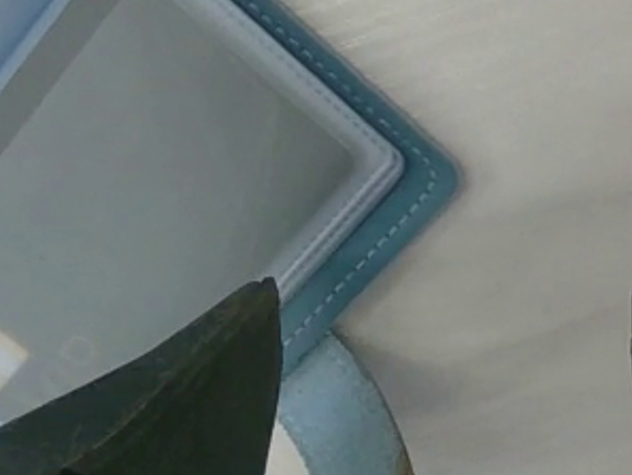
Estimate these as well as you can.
Input: Along the viewing direction, how far away is the spot at (77, 133)?
Output: 6.6 inches
Input: The spot at (252, 64) — depth?
Output: 6.2 inches
Input: how far away is the spot at (558, 175) from the camera in this shot
Output: 6.6 inches
